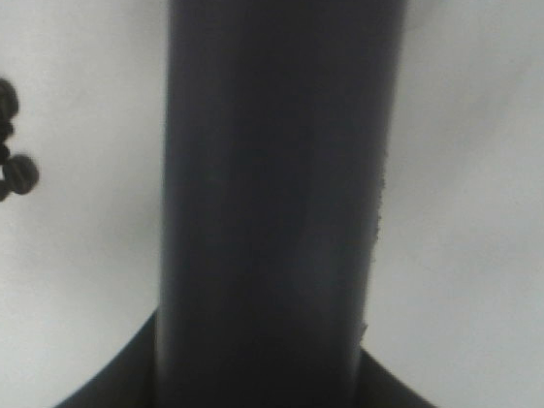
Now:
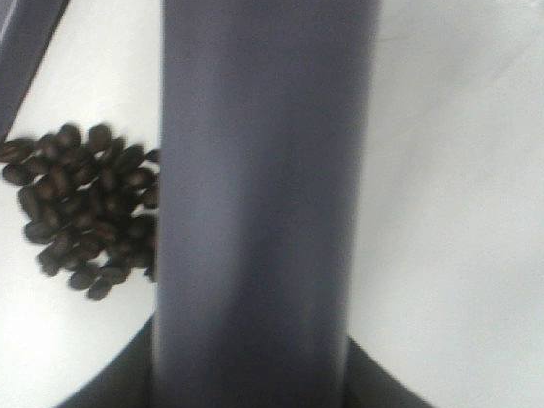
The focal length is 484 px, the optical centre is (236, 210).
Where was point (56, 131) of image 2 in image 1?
out of view
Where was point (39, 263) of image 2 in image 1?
out of view
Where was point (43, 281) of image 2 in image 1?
out of view
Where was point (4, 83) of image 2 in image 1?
out of view
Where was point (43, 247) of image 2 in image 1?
out of view
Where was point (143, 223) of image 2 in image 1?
out of view
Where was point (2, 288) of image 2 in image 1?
out of view
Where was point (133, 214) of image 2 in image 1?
out of view
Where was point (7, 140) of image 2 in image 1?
out of view
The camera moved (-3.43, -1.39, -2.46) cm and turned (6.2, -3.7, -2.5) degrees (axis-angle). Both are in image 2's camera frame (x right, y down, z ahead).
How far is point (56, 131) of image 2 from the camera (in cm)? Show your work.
Same point in image 1: out of view, so can't triangulate
Depth ≈ 15.3 cm
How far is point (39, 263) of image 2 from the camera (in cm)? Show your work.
Same point in image 1: out of view, so can't triangulate
Depth ≈ 16.4 cm
